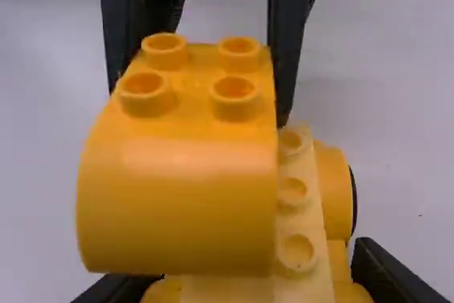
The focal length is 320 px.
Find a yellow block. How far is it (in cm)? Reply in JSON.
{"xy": [177, 187], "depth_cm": 4.7}
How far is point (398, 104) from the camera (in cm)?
16.2
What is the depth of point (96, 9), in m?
0.244
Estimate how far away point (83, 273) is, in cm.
10.6
